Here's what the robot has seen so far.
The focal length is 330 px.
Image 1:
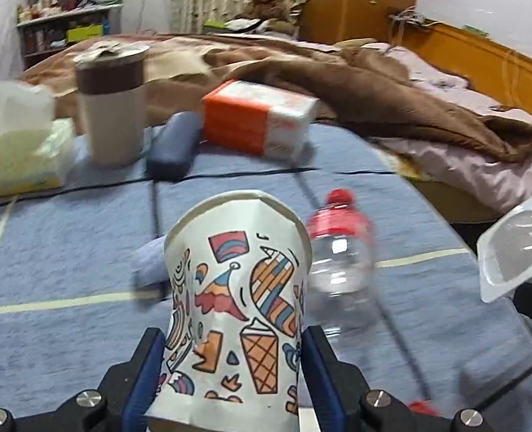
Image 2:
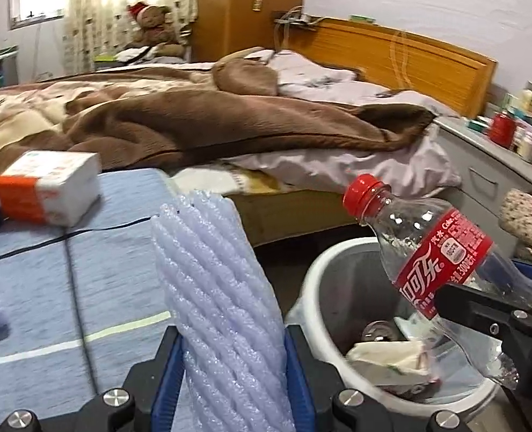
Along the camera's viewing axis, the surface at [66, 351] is 22.2 cm out.
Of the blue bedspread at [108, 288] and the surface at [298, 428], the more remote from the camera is the blue bedspread at [108, 288].
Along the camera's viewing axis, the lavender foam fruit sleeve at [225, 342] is 9.5 cm out.
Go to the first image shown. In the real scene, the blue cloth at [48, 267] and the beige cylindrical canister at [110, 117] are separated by 17.8 cm, point to point.
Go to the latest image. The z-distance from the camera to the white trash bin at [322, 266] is 34.4 cm.
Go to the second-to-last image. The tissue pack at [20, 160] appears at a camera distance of 27.6 cm.
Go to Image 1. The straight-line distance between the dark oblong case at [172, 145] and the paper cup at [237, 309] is 30.2 cm.
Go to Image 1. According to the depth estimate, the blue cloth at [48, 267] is 22.5 cm from the camera.
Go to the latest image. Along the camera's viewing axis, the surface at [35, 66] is 192.3 cm out.
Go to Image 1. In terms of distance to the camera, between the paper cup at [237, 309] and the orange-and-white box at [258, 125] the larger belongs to the orange-and-white box.
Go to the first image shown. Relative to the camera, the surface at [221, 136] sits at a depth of 41.1 cm.
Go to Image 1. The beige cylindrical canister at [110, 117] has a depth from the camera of 32.0 cm.
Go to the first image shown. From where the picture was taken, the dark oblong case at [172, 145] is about 36.0 cm away.
